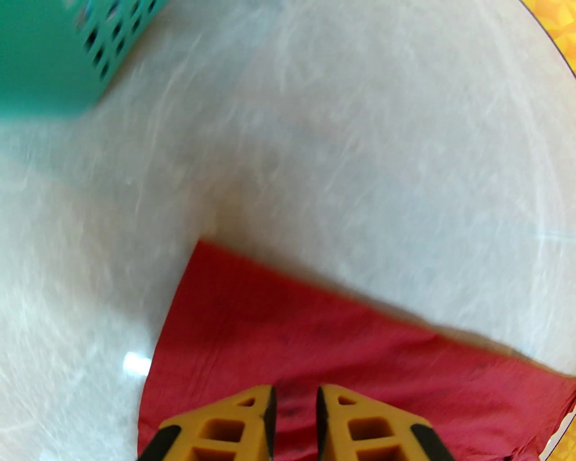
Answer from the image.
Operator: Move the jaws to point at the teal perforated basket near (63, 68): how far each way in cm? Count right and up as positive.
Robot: [-5.3, 10.0]
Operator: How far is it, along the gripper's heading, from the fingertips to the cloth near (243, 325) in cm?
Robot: 2.9
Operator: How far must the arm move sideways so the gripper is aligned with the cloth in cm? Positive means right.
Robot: -1.1
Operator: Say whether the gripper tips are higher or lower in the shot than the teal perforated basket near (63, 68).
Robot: lower
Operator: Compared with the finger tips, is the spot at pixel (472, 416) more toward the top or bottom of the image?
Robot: bottom
